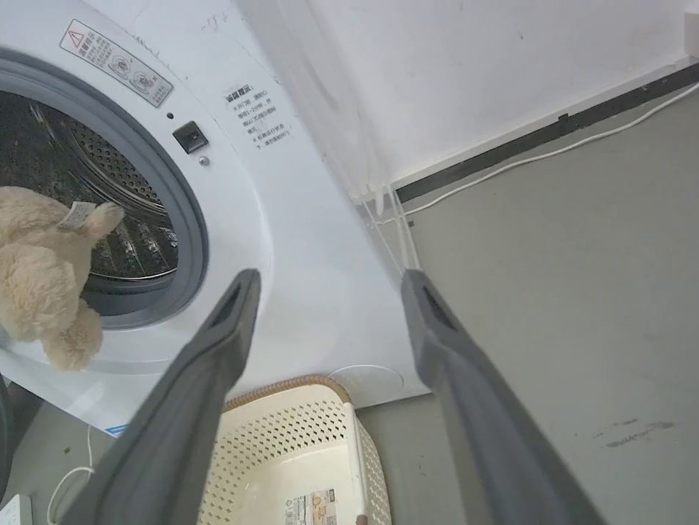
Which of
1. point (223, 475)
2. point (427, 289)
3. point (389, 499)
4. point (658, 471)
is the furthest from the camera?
point (223, 475)

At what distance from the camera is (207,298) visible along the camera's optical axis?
0.420 meters

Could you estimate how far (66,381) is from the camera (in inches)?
19.61

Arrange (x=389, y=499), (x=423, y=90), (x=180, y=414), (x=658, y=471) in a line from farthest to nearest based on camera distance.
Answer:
1. (x=423, y=90)
2. (x=389, y=499)
3. (x=658, y=471)
4. (x=180, y=414)

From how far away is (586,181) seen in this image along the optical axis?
722mm

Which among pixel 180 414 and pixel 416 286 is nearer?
pixel 180 414

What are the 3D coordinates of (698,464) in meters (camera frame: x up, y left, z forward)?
(-0.214, -0.369, 0.385)

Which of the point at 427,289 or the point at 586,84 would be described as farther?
the point at 586,84

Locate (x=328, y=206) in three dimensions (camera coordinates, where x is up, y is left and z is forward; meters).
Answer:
(0.050, 0.019, 0.318)

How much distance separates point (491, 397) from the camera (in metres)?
0.071

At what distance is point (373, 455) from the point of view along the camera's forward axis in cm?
45.1

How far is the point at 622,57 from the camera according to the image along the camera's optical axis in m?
0.732

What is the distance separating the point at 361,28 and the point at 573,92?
468mm

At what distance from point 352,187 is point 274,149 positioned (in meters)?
0.091

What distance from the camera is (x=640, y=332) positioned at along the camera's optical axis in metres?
0.500

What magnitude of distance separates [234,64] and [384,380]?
0.421 metres

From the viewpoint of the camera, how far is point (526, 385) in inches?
20.29

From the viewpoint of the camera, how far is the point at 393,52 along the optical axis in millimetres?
711

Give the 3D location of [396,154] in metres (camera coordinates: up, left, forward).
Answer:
(0.257, -0.109, 0.853)

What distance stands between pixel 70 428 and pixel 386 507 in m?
0.937

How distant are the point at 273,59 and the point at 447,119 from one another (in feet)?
2.113

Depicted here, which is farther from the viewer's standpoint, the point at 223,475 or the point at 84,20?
the point at 223,475

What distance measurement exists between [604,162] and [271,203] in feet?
2.382
